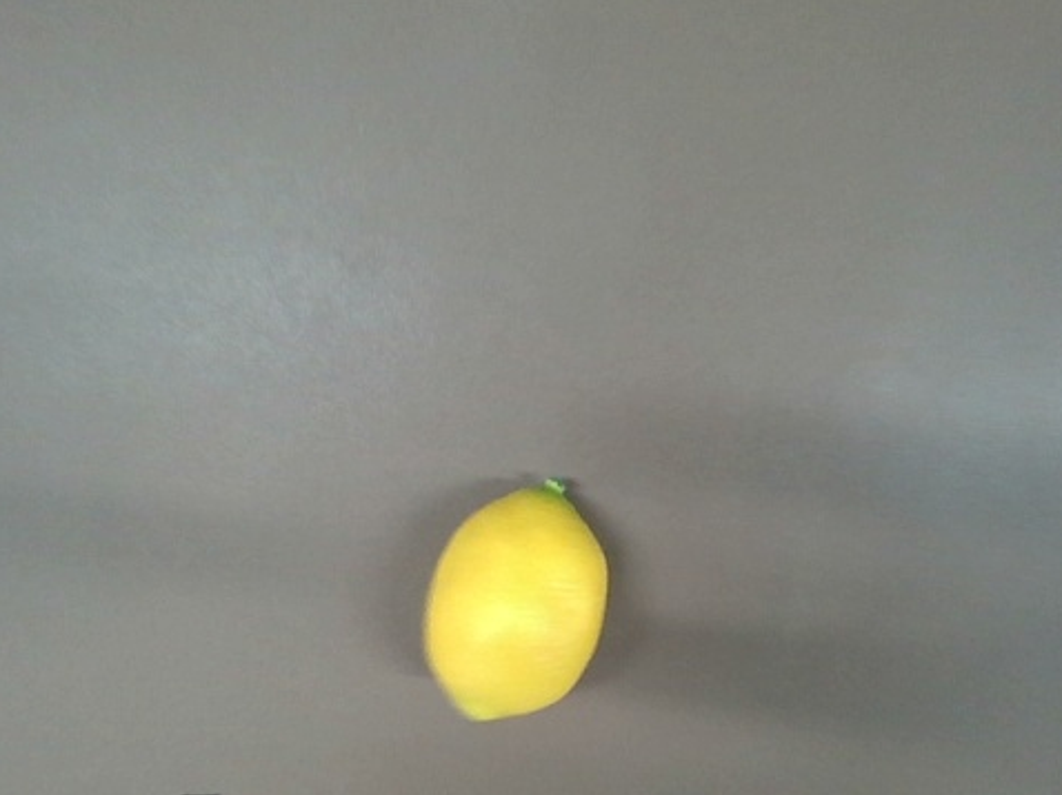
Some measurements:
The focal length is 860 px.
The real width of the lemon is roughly 3.0 inches.
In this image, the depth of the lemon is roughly 11.9 inches.
